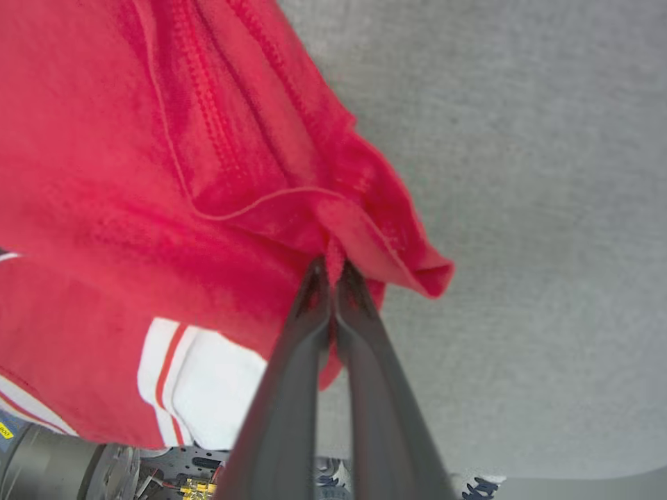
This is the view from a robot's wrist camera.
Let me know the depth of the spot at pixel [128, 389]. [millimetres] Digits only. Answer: 175
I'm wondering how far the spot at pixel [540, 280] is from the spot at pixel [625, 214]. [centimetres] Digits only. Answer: 4.3
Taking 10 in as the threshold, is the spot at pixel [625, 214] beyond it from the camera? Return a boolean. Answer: false
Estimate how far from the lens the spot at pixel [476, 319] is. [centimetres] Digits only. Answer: 15.8
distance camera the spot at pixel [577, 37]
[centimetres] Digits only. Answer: 11.6
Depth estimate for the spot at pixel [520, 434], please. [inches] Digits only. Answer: 7.4
